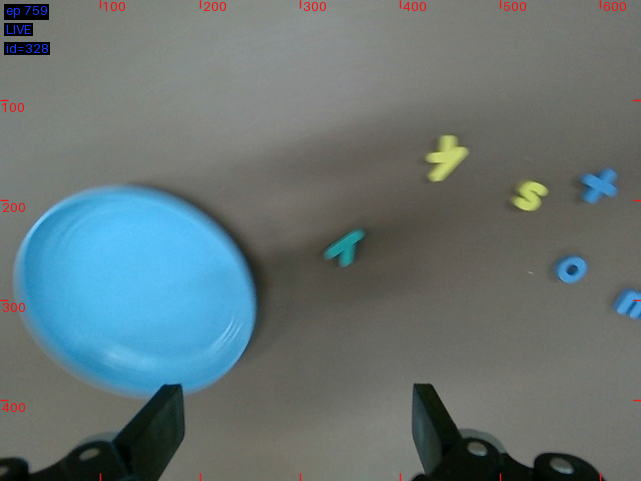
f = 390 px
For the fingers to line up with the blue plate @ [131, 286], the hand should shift 16.1 cm left.
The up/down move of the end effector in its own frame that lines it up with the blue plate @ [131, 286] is 1.0 cm up.
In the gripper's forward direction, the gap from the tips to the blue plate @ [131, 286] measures 18.2 cm.
